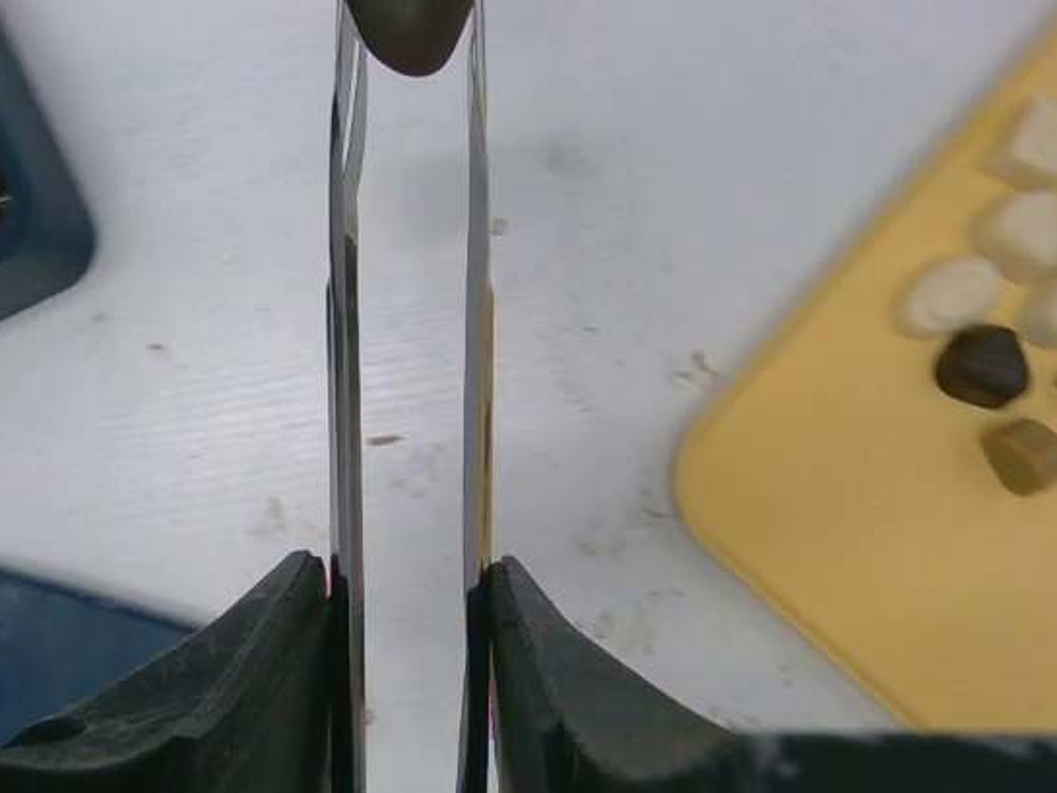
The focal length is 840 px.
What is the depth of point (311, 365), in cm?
33.1
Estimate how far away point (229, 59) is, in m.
0.327
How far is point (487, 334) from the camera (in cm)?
32.7
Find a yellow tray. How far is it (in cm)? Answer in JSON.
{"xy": [1054, 613], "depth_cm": 32.1}
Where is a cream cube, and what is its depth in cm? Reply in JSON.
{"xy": [1036, 158], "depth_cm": 29.9}
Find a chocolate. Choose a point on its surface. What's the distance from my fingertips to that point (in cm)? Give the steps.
Where the fingertips would meet: pixel (406, 569), depth ≈ 14.9 cm
Chocolate: pixel (980, 371), depth ≈ 30.4 cm
Forward = object depth - fingertip depth = 30.4 - 14.9 = 15.5 cm
Right of the fingertips ≈ 20.5 cm
Down from the fingertips ≈ -5.4 cm
Straight-line distance = sqrt(forward^2 + right^2 + down^2) = sqrt(15.5^2 + 20.5^2 + (-5.4)^2) = 26.3 cm
